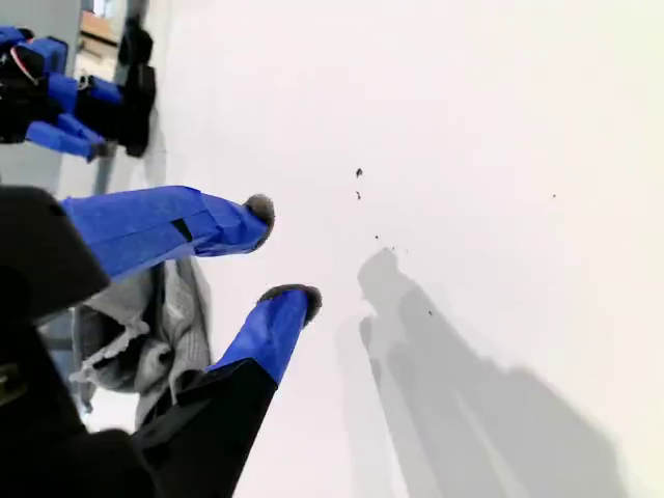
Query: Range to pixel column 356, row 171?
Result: 16.5 cm
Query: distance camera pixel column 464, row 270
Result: 12.3 cm
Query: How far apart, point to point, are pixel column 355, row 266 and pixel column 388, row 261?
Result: 1.7 cm
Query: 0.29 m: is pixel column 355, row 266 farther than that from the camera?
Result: no
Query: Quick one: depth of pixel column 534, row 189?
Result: 11.1 cm
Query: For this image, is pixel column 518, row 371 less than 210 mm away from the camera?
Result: yes
